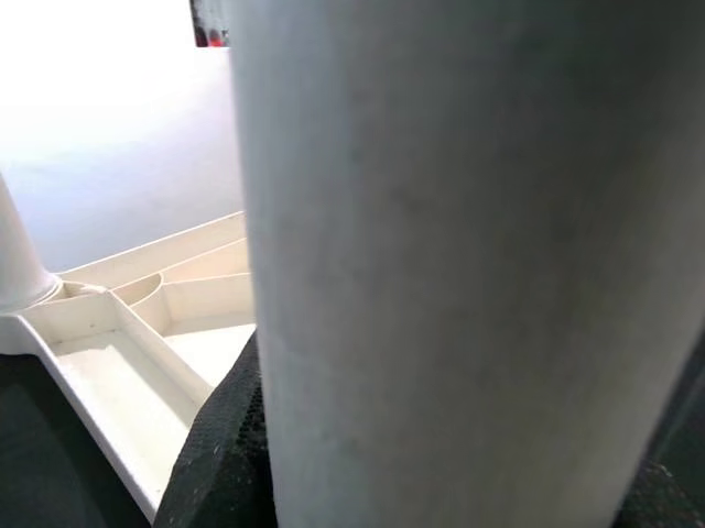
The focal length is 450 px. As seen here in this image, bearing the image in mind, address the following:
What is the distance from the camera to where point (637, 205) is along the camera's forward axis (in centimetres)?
4.5

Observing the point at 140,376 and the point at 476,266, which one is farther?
the point at 140,376

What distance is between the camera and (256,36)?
0.157 feet

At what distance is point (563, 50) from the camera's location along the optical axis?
4.1 cm

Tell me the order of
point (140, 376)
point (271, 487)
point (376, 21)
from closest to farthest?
1. point (376, 21)
2. point (271, 487)
3. point (140, 376)

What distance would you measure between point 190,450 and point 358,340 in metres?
0.030

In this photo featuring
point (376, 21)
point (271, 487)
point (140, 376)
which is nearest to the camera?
point (376, 21)

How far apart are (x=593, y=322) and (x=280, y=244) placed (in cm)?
3.8

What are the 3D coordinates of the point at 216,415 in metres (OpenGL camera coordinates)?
(-0.020, -0.022, -0.065)

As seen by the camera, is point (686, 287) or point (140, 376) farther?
point (140, 376)

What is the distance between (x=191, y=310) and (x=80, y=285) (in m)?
0.082

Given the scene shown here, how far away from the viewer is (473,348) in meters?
0.052

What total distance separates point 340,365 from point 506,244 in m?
0.025

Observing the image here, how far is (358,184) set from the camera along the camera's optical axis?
0.048m

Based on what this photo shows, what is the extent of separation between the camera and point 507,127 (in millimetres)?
43

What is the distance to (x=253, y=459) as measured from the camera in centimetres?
6.3

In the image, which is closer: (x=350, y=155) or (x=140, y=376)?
(x=350, y=155)

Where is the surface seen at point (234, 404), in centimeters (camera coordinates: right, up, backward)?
(-1.7, -2.1, -6.6)

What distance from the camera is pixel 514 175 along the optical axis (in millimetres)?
45

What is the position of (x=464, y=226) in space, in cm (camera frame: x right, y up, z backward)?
(1.2, 0.4, -4.7)

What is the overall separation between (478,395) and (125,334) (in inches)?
11.88

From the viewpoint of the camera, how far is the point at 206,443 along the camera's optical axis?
2.45 inches
